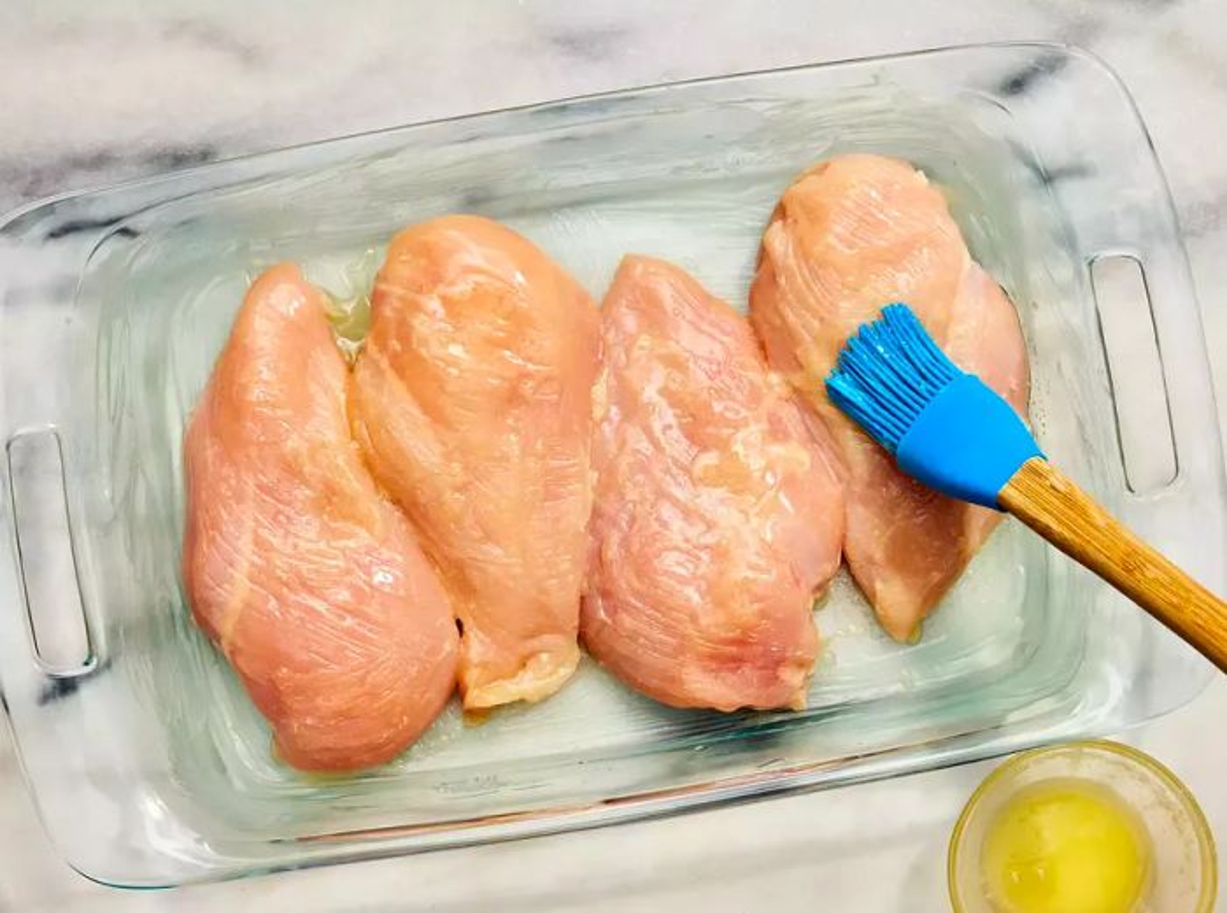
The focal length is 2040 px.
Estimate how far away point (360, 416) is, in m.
0.65
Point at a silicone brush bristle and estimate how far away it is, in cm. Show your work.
Position in the image: (889, 375)
Edge pixels: (866, 430), (915, 316)
Span in the image = √((915 - 866)² + (430 - 316)²) = 124 px
Physical span ≈ 4.0 cm
Distance = focal length × physical span / span in the image = 2040 × 4.0 / 124 = 65.8 cm
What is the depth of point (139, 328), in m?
0.69
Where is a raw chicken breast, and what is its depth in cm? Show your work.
Position in the image: (309, 545)
Edge pixels: (253, 286), (365, 766)
Span in the image = √((365 - 253)² + (766 - 286)²) = 493 px
Physical span ≈ 15.7 cm
Distance = focal length × physical span / span in the image = 2040 × 15.7 / 493 = 65.0 cm
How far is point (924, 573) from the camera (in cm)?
67.2
